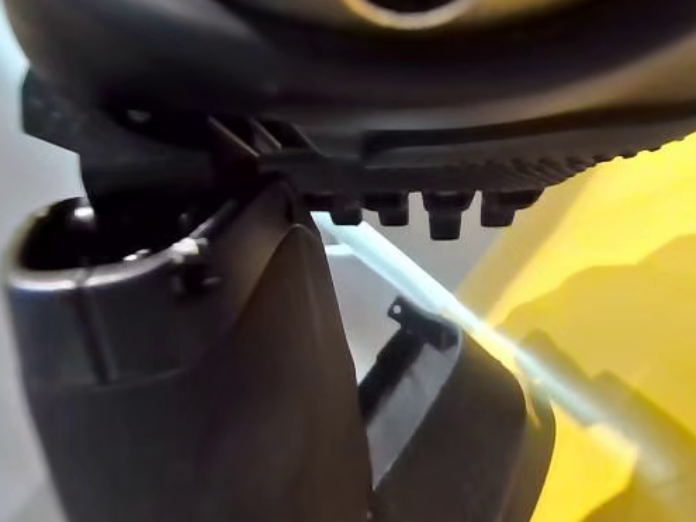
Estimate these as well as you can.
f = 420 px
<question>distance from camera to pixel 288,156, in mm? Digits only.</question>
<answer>75</answer>
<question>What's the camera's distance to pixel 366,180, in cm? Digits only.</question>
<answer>8.0</answer>
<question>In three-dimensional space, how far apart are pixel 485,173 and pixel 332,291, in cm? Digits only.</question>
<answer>3.5</answer>
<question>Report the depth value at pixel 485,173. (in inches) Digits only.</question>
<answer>2.9</answer>
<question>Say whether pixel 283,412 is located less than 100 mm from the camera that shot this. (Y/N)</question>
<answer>Y.</answer>
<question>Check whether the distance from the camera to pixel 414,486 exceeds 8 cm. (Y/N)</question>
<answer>Y.</answer>
